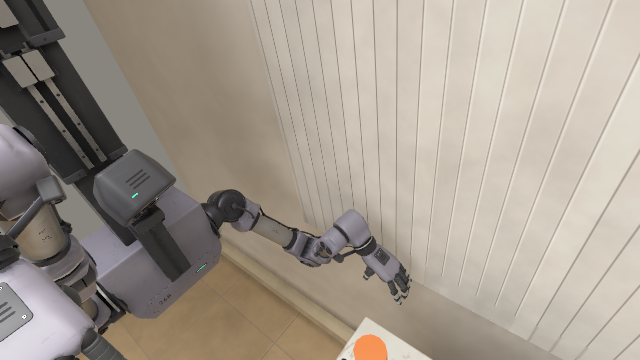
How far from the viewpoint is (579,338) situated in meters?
0.77

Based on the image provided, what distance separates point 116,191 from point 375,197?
0.64 m

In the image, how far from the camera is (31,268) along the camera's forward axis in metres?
0.29

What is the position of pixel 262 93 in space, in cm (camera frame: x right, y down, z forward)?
(-18.4, -27.7, 106.0)

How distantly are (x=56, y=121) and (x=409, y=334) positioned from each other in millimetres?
1400

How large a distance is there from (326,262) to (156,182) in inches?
24.70

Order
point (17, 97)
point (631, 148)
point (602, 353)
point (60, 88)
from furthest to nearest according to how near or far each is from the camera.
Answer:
point (602, 353), point (60, 88), point (17, 97), point (631, 148)

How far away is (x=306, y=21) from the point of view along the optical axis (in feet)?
2.42

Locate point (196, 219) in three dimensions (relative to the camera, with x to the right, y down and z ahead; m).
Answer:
(-0.335, 0.107, 0.897)

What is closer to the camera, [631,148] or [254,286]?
[631,148]

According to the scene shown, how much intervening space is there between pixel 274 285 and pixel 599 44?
6.372ft

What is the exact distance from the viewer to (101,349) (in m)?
0.28

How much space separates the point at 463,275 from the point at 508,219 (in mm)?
268

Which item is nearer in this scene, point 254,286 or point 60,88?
point 60,88

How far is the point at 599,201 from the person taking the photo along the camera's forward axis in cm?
56.5

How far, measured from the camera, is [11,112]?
55.4 cm

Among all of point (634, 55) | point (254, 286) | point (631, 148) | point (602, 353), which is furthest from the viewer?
point (254, 286)

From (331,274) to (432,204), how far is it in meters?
0.86

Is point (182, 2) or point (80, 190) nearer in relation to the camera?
point (80, 190)

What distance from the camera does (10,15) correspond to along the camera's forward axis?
50.1 cm

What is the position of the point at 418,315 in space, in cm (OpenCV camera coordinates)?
(37.4, 51.5, 125.8)

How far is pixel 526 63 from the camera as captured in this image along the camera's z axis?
51.4cm

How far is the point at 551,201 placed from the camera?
2.034 ft
